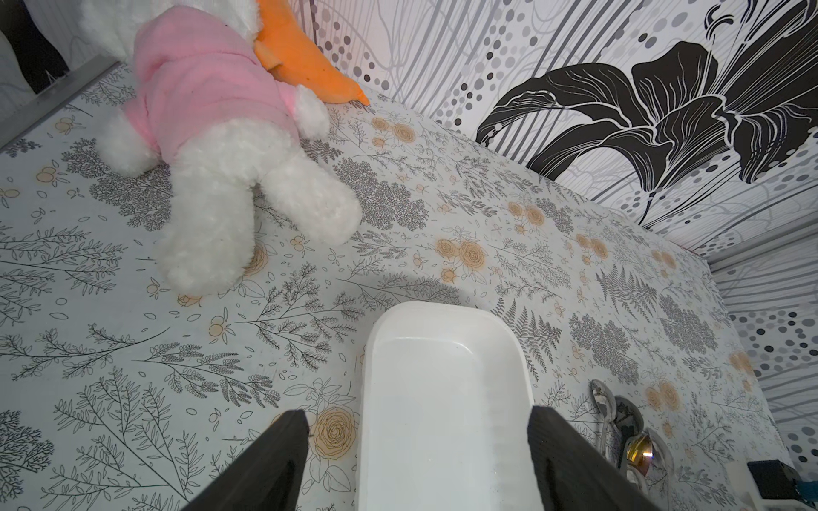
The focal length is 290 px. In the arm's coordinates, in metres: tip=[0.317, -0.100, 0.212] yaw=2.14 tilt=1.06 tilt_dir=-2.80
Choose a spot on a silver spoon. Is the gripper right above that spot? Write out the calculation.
Silver spoon: pixel (600, 392)
Spot straight below the gripper: (329, 433)
Gap right in the picture ≈ 0.351 m
Gap up in the picture ≈ 0.048 m
Picture right, in the arm's axes = (cos(yaw), sin(yaw)) = (cos(2.14), sin(2.14)) = (-0.539, 0.842)
Picture up, in the arm's axes = (-sin(yaw), cos(yaw)) = (-0.842, -0.539)
Move = gap right × picture right + gap up × picture up = 0.351 × (-0.539, 0.842) + 0.048 × (-0.842, -0.539) = (-0.230, 0.270) m
Target = tip + move = (0.317, -0.100) + (-0.230, 0.270) = (0.087, 0.170) m
Length of the move = √((-0.230)² + 0.270²) = 0.355 m
Lined up (within 0.02 m)? 0.355 ≥ 0.02, so no
